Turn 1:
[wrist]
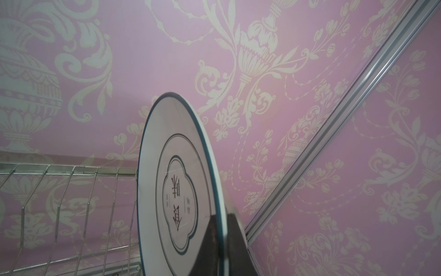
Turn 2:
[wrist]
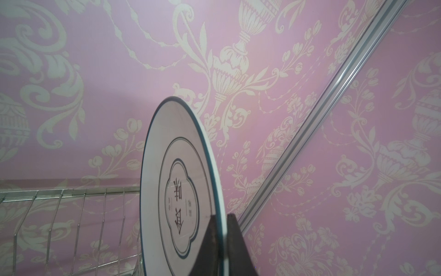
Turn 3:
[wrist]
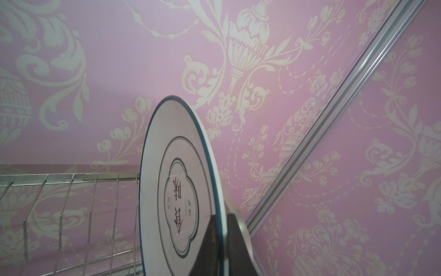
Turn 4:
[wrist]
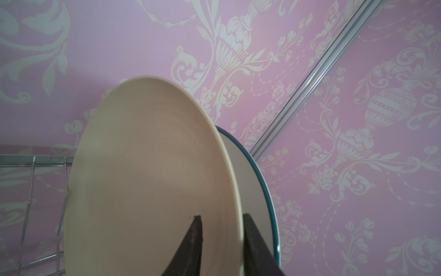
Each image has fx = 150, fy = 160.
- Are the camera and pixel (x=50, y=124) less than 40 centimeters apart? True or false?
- true
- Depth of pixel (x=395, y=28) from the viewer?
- ~40.1 centimeters
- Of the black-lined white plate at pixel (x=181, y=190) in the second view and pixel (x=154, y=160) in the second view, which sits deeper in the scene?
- pixel (x=154, y=160) in the second view
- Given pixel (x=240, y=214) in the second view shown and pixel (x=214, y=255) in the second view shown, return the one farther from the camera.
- pixel (x=240, y=214) in the second view shown
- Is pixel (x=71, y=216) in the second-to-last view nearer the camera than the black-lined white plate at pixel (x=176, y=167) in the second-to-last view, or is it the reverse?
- the black-lined white plate at pixel (x=176, y=167) in the second-to-last view
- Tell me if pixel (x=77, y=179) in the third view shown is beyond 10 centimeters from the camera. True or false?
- true
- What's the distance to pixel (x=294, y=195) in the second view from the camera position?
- ~50.2 centimeters
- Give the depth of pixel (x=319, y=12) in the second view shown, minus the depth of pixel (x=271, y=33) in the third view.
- 5.0 centimeters
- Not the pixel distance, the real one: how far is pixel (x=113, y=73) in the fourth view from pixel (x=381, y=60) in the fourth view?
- ~61.1 centimeters
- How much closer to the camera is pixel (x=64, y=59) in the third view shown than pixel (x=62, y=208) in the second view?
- 9.6 centimeters
